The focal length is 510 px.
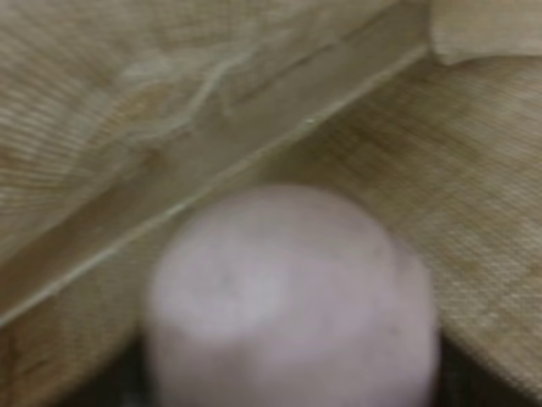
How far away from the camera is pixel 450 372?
0.12 m

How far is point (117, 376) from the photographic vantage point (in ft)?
0.36

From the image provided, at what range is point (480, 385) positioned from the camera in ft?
0.35
